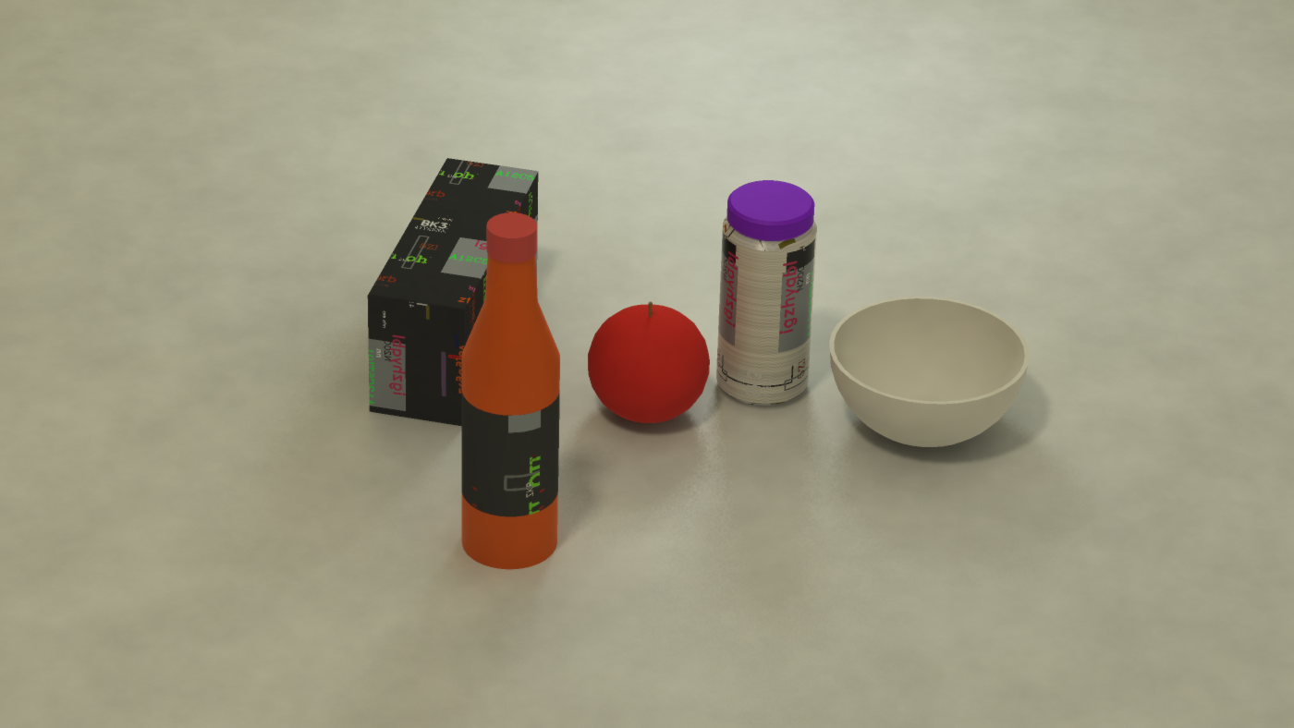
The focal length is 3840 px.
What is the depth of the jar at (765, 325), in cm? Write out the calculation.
Real span ≈ 15.1 cm
Opposite edges: (762, 405), (771, 180)
Span in pixels = √((771 − 762)² + (405 − 180)²) = 225 px
Depth = focal length × real span / span in pixels = 3840 × 15.1 / 225 = 257.7 cm
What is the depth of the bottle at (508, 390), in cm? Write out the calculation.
Real span ≈ 5.9 cm
Opposite edges: (461, 390), (559, 390)
Span in pixels = 559 − 461 = 98 px
Depth = focal length × real span / span in pixels = 3840 × 5.9 / 98 = 231.2 cm
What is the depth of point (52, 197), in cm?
275.5
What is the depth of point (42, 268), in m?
2.673
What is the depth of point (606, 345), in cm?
249.6
